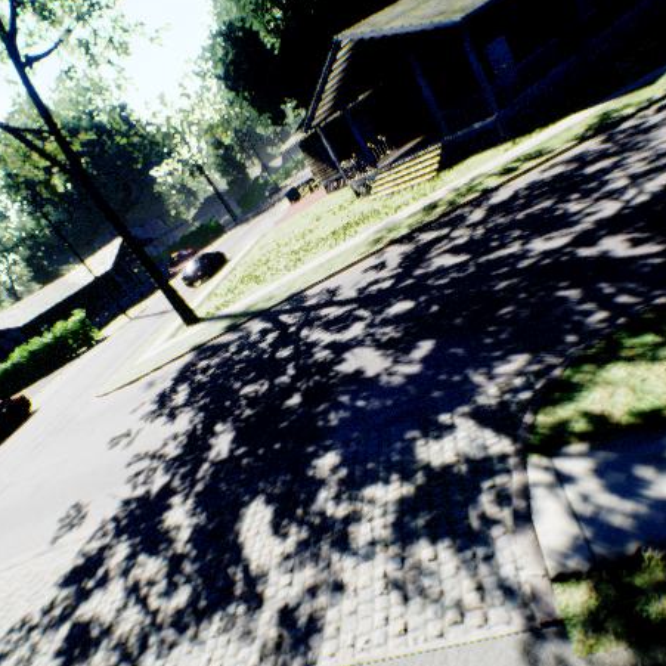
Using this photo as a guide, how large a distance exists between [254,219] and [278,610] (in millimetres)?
59346

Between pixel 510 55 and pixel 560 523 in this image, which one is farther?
pixel 510 55

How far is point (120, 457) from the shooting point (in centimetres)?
1200

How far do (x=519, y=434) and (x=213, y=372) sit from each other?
10272 mm

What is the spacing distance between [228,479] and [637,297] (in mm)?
6711

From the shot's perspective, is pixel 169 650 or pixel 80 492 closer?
pixel 169 650

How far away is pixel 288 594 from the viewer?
16.7 feet

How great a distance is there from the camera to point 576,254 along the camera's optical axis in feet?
26.5

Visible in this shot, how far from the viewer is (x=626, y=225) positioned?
8000mm

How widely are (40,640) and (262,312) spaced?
36.7 feet

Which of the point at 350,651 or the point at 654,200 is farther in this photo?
the point at 654,200

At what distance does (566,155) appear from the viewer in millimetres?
12966

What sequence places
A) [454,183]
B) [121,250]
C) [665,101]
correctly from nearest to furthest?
1. [665,101]
2. [454,183]
3. [121,250]

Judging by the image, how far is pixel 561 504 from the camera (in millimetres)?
4207

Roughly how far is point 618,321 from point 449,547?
354 cm

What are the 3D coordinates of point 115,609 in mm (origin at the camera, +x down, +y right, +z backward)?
(3909, -3077, -6536)

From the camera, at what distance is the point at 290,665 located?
4.40m

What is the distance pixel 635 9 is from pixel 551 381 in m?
25.4

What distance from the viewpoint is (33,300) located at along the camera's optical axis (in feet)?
166

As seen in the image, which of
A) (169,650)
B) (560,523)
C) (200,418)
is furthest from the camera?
(200,418)

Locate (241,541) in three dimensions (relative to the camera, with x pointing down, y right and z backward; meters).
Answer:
(2.81, -1.24, -6.27)

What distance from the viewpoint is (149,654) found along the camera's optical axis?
5475mm

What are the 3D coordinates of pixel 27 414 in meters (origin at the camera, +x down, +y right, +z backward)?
(4.59, -17.20, -26.20)
